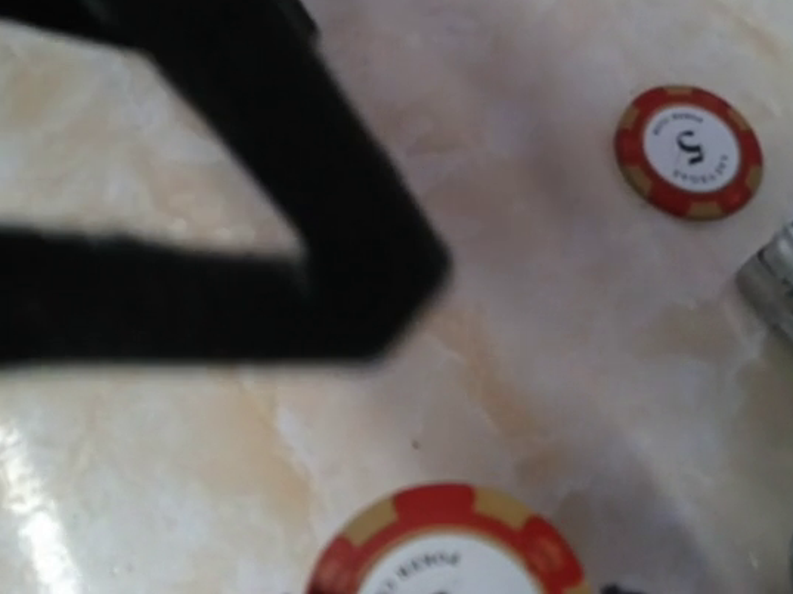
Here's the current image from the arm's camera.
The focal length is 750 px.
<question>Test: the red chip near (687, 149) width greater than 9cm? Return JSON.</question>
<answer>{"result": false}</answer>
